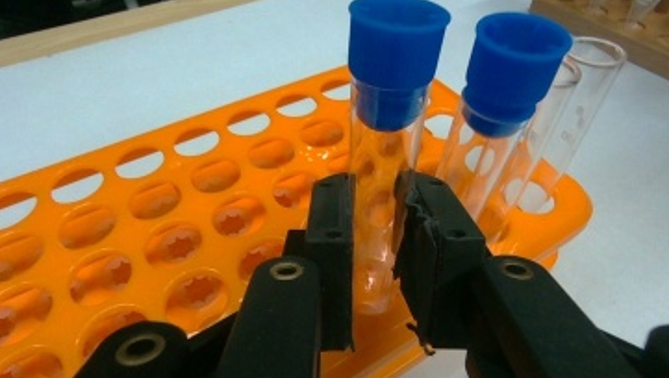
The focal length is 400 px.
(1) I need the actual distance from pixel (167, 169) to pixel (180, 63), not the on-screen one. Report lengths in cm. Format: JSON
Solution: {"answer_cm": 17}
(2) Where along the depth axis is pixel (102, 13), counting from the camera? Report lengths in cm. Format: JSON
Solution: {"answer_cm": 171}
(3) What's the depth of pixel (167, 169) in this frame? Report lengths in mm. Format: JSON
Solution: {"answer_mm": 151}
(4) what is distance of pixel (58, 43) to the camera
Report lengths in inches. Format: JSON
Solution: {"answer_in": 14}
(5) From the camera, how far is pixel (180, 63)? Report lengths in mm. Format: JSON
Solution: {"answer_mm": 292}
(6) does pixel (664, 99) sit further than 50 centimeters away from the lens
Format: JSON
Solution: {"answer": false}
